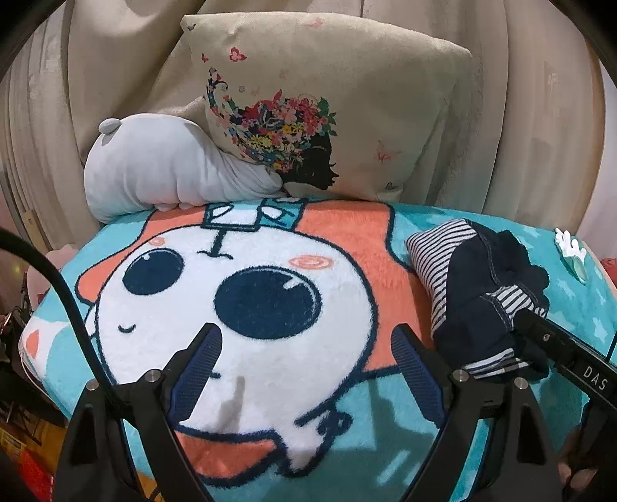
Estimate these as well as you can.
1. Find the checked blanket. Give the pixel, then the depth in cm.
I can't answer that: there isn't a checked blanket in the photo.
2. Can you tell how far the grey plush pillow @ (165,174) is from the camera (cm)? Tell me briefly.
Roughly 31.9 cm from the viewpoint.
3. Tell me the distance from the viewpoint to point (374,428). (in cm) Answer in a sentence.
The camera is 13.0 cm from point (374,428).
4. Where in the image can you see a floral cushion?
(327,108)
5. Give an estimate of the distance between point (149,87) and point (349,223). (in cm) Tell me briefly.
Just about 53.9 cm.
